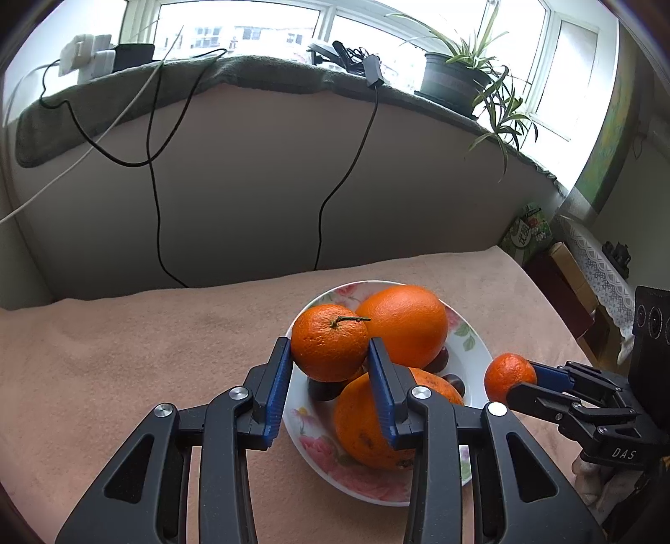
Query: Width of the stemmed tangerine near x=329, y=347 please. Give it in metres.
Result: I'd estimate 0.033 metres.
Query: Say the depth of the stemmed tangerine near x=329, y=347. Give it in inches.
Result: Approximately 4.0 inches.
